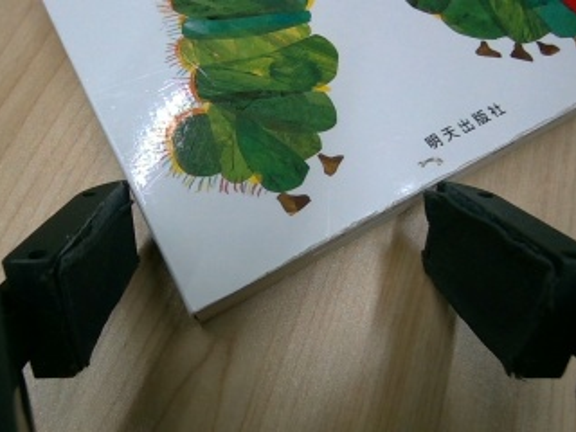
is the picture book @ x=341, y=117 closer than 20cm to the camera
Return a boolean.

True

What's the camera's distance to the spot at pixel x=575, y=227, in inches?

Approx. 4.5in.

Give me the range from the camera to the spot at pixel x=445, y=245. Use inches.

Approx. 3.5in.

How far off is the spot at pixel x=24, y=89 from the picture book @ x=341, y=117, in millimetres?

Approx. 99mm.

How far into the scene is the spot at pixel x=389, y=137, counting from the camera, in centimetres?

Approx. 10.0cm.

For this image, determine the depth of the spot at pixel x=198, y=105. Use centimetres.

Approx. 9.9cm.

